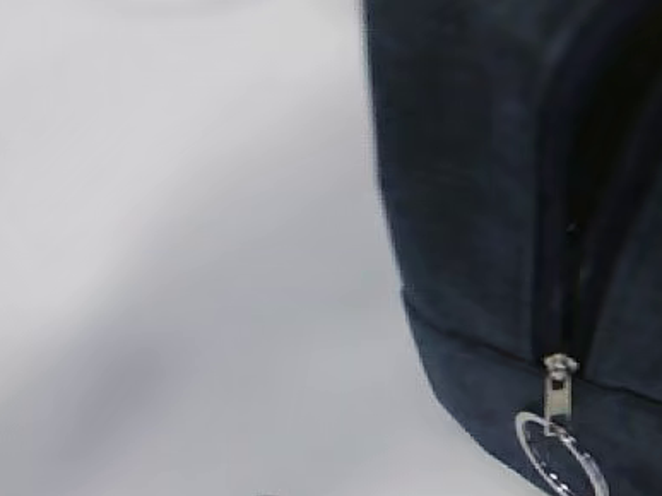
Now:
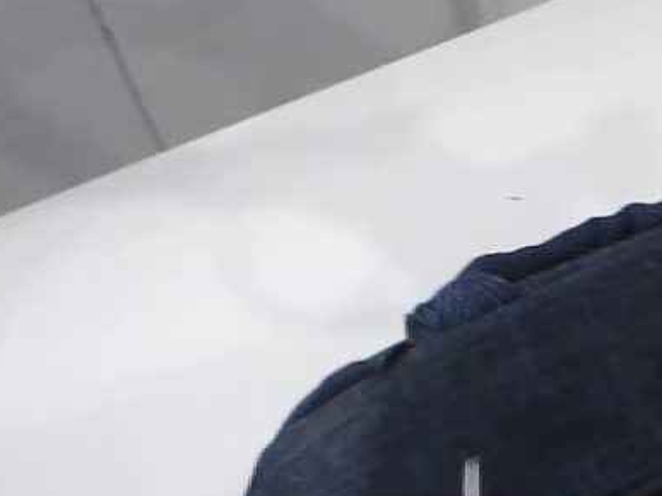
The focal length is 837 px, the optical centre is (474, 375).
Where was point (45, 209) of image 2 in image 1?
out of view
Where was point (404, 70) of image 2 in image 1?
out of view
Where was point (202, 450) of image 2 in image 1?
[115, 139]
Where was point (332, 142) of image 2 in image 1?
out of view
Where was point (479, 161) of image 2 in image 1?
out of view
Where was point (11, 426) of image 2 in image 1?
out of view
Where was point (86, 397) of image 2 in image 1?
out of view
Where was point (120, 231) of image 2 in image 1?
out of view
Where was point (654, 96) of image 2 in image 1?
out of view
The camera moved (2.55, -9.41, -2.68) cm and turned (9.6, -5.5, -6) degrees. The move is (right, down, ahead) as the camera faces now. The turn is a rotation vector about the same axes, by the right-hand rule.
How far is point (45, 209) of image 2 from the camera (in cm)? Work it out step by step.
Match in image 1: out of view, so can't triangulate
Depth: about 62.6 cm
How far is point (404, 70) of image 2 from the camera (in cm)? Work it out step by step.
Match in image 1: out of view, so can't triangulate
Depth: about 69.0 cm
